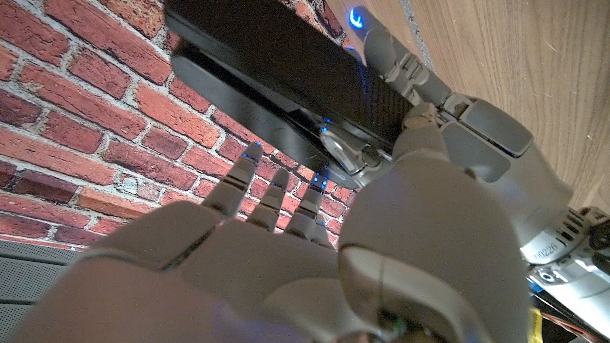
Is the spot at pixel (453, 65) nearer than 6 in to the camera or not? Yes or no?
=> no
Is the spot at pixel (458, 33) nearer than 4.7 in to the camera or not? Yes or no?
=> no
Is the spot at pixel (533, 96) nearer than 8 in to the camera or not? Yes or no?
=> no
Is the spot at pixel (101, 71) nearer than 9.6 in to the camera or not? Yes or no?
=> no
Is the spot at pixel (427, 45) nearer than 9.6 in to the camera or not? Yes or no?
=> no
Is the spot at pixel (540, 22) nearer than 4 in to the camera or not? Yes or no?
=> no
